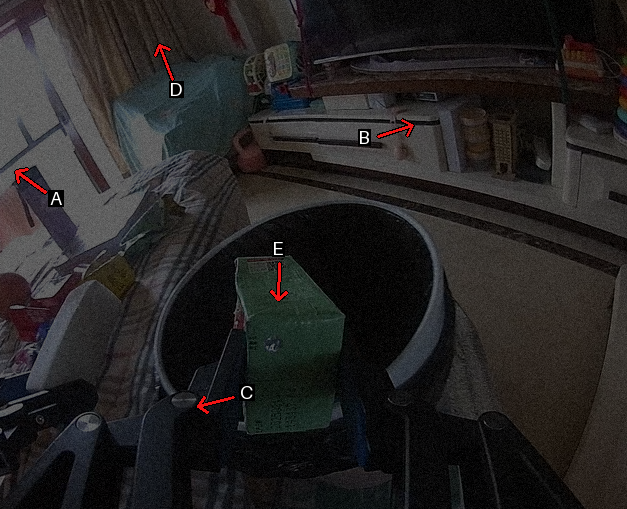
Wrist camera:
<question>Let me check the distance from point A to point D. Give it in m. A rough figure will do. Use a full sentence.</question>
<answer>Measured in 3D, the distance from point A to point D is 2.3 m.</answer>
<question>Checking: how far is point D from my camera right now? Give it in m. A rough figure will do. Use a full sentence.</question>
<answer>Point D lies at roughly 2.0 m from the camera.</answer>
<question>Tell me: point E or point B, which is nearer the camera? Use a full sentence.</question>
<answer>Comparing how far point E and point B are from the camera, the nearer is point E.</answer>
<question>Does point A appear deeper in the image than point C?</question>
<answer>yep</answer>
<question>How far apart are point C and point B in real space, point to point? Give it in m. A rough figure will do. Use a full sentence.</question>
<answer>Taking depth into account, point C and point B are 1.1 m apart.</answer>
